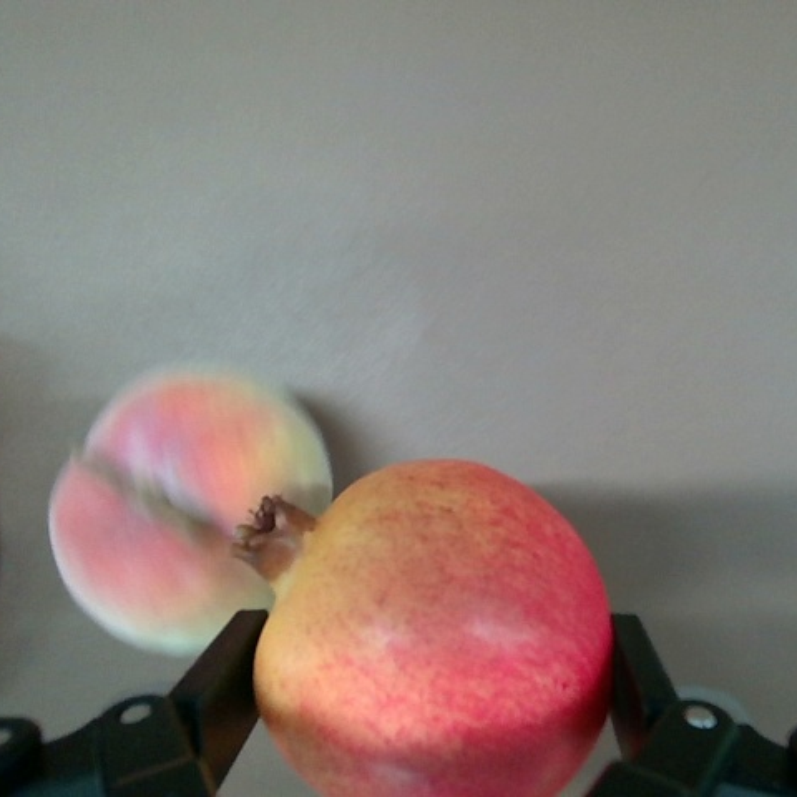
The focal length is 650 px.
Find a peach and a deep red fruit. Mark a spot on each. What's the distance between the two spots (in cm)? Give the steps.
Peach: at (168, 507), depth ≈ 16.7 cm
Deep red fruit: at (430, 631), depth ≈ 11.4 cm
Gap across the image ≈ 7.4 cm
Depth gap = 16.7 - 11.4 = 5.3 cm
Straight-line distance = √(gap across the image² + depth gap²) = √(7.4² + 5.3²) = 9.1 cm
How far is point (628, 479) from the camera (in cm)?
23.0
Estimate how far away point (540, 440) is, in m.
0.231
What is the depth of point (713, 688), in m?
0.225
